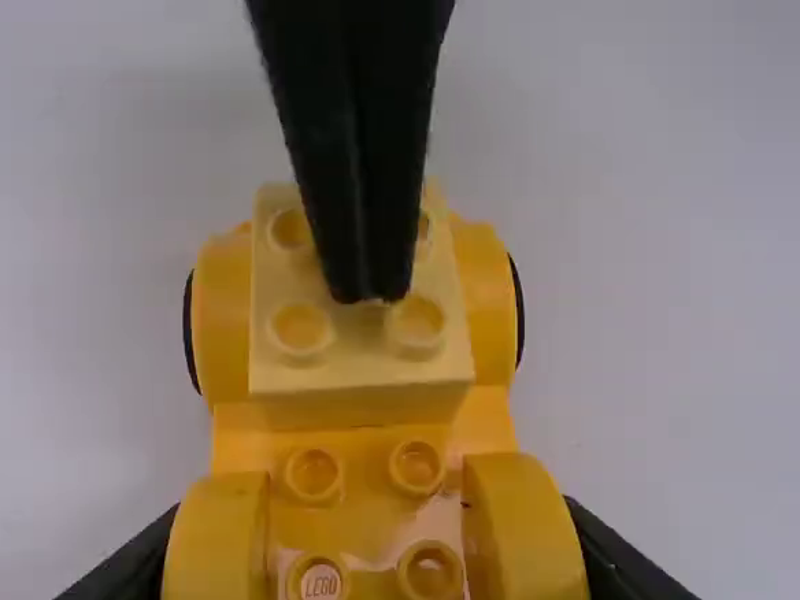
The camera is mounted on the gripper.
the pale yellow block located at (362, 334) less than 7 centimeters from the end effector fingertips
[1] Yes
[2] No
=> 1
